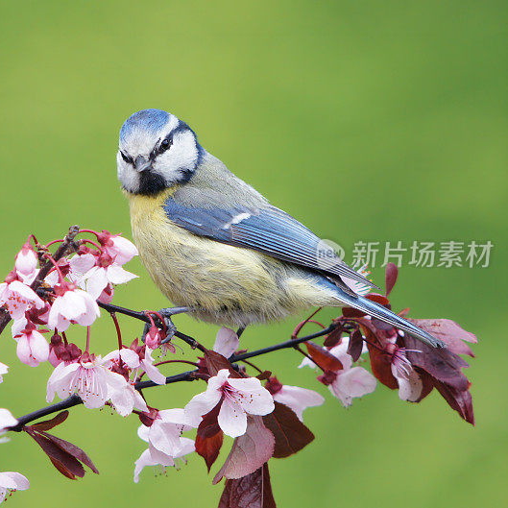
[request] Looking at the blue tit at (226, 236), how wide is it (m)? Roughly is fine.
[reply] 0.04 meters
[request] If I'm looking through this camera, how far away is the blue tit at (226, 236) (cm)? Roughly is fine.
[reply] 34 centimeters
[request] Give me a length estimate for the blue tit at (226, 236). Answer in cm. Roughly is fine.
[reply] 12 centimeters
